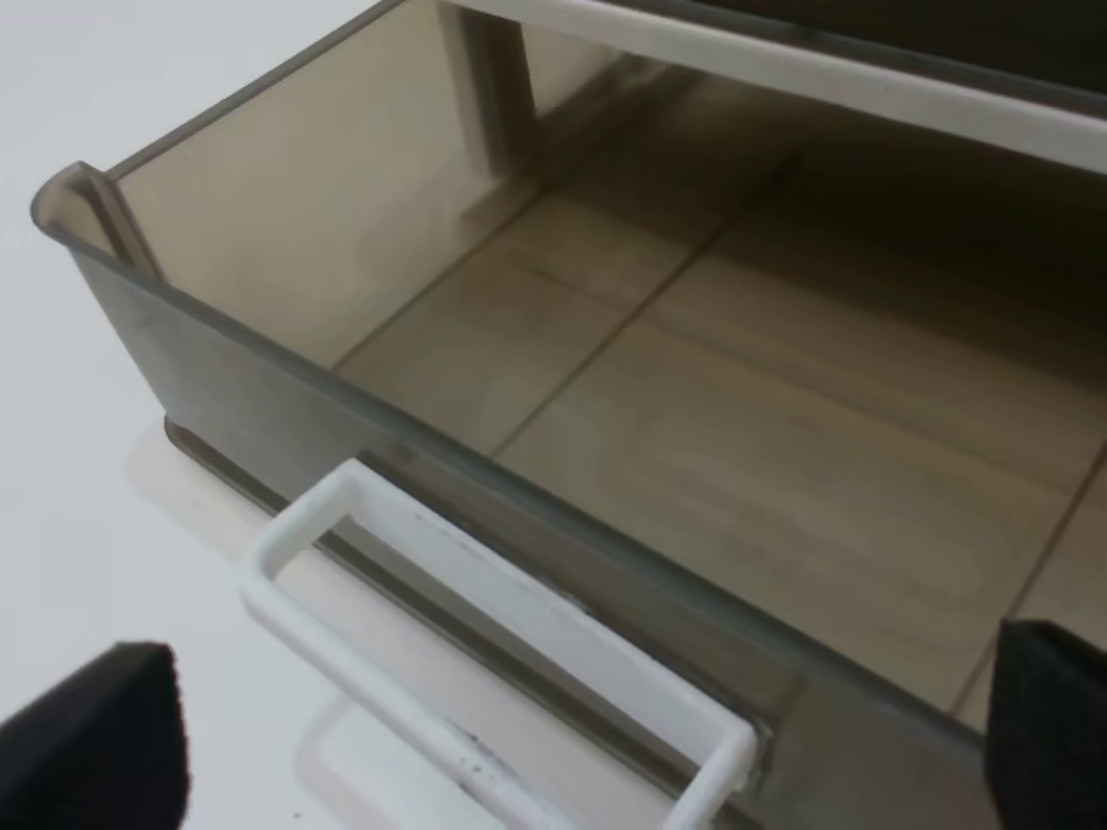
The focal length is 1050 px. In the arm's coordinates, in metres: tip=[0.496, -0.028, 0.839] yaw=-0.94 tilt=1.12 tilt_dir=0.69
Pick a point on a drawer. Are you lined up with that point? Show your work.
Drawer: pixel (694, 434)
Where the gripper would land if it went straight down: below the picture
Gap right in the picture ≈ 0.029 m
Gap up in the picture ≈ 0.147 m
Picture right, in the arm's axes = (cos(yaw), sin(yaw)) = (cos(-0.94), sin(-0.94)) = (0.590, -0.808)
Picture up, in the arm's axes = (-sin(yaw), cos(yaw)) = (0.808, 0.590)
Move = gap right × picture right + gap up × picture up = 0.029 × (0.590, -0.808) + 0.147 × (0.808, 0.590) = (0.136, 0.063) m
Target = tip + move = (0.496, -0.028) + (0.136, 0.063) = (0.632, 0.035) m
Distance to move = √(0.136² + 0.063²) = 0.150 m
Lined up (within 0.02 m)? 0.150 ≥ 0.02, so no
